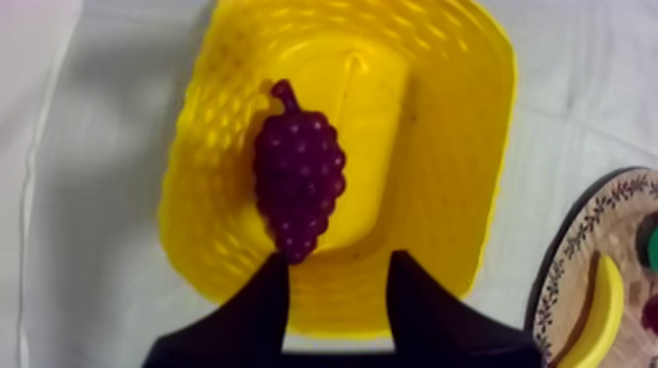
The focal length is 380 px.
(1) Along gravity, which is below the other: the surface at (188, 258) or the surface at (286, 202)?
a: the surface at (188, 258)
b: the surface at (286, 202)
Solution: b
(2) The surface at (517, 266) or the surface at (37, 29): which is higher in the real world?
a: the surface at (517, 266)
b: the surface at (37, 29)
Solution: b
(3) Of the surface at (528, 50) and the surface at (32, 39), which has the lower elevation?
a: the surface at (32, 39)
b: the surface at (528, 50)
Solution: b
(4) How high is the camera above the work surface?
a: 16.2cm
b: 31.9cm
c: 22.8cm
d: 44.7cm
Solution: b
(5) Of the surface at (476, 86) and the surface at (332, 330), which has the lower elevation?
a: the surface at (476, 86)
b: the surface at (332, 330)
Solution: a
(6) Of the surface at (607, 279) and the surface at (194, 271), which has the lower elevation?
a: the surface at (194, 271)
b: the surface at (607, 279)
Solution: b
